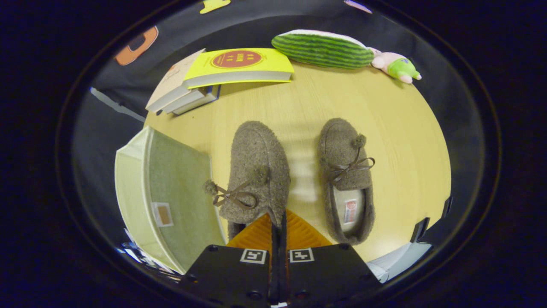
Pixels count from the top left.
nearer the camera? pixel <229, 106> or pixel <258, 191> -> pixel <258, 191>
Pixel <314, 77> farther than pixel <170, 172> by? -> 6.5 inches
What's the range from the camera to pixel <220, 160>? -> 10.9 inches
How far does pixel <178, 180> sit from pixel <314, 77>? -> 16.8 inches
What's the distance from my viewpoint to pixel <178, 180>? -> 6.7 inches
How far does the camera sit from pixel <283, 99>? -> 12.0 inches
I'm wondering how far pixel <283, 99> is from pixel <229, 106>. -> 5.5 inches
